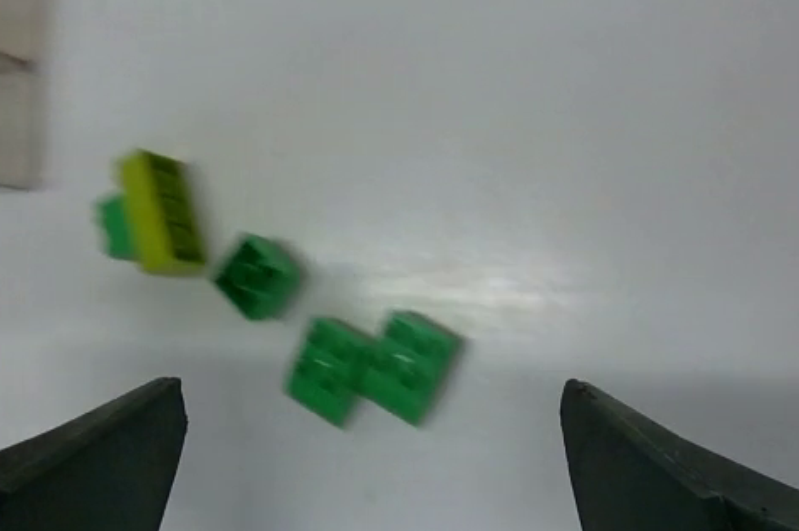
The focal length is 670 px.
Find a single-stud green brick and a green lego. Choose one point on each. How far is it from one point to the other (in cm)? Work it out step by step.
Single-stud green brick: pixel (258, 276), depth ≈ 32.6 cm
Green lego: pixel (334, 352), depth ≈ 30.9 cm
Gap across the image ≈ 5.3 cm
Depth gap = 32.6 - 30.9 = 1.7 cm
Total distance = sqrt(gap across the image^2 + depth gap^2) = sqrt(5.3^2 + 1.7^2) = 5.6 cm
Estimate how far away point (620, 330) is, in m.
0.281
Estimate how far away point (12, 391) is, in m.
0.417
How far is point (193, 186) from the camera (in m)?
0.364
